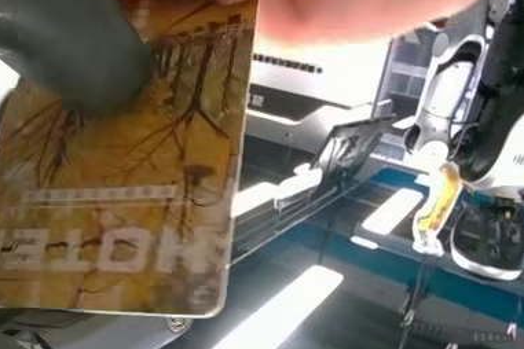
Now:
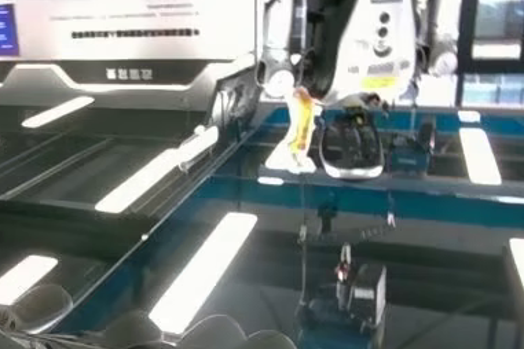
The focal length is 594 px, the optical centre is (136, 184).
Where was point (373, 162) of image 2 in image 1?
[512, 264]
